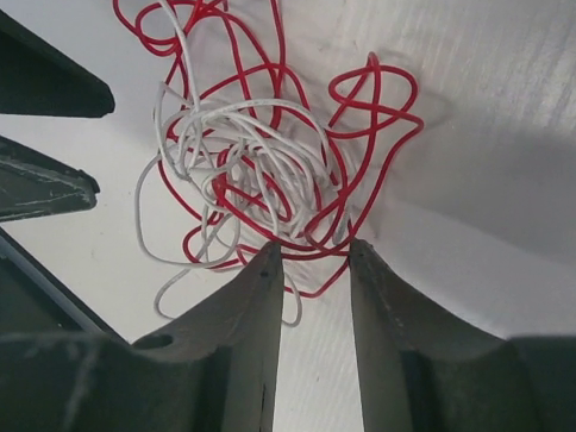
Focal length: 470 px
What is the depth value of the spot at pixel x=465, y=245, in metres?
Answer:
Somewhere near 0.163 m.
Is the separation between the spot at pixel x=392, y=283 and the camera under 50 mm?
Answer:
No
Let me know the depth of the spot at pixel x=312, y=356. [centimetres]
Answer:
22.2 cm, roughly.
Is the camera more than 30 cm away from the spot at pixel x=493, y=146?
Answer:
No
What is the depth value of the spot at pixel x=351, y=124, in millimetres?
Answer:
Roughly 171 mm from the viewpoint.
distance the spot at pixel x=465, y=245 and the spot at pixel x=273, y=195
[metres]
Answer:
0.078 m
